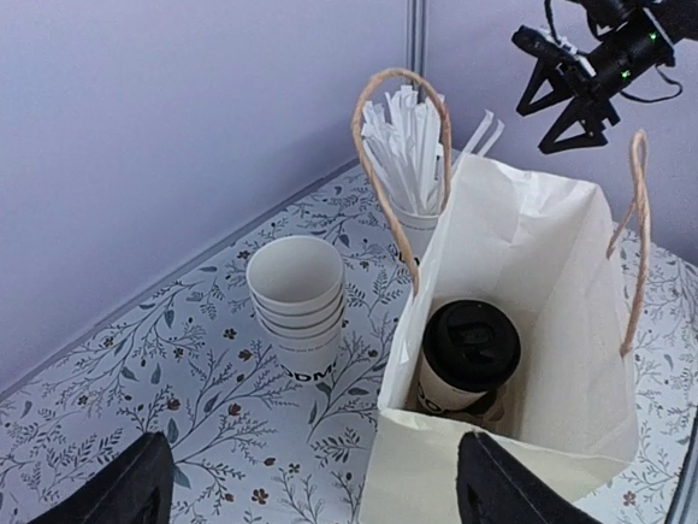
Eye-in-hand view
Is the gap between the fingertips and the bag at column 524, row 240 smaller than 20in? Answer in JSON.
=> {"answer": true}
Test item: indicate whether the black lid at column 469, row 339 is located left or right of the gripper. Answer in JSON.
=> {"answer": "right"}
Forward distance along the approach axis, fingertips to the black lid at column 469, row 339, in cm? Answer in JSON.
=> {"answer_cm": 19.5}
